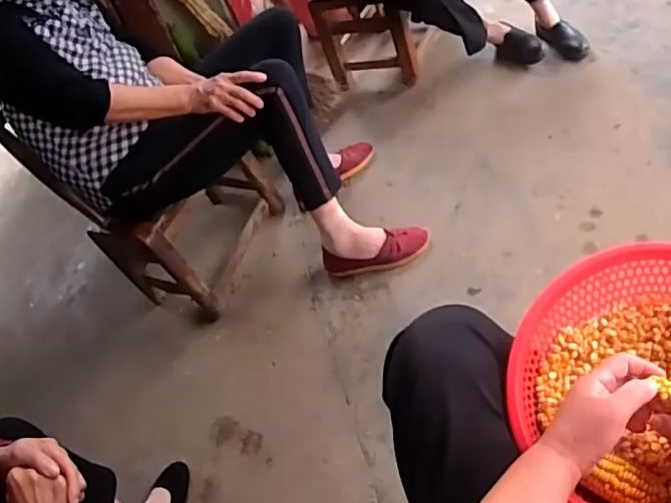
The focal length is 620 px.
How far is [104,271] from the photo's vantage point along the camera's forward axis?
1.812m

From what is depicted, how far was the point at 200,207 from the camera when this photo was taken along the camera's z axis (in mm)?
1809

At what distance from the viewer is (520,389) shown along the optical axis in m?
0.579

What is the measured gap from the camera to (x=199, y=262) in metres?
1.661

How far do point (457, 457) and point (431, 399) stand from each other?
0.066 m

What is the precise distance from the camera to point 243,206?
1.618 meters

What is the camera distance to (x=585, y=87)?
1.526m

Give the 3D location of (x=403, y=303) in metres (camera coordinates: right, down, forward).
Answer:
(0.143, 0.107, 1.301)

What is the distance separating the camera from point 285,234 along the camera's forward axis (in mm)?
1563

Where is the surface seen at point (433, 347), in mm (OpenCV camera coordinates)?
(96, 96, 612)

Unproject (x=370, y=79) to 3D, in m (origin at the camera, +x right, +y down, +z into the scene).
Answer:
(0.086, -0.525, 1.883)

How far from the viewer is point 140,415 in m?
1.431

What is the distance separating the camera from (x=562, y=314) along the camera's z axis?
0.639 metres
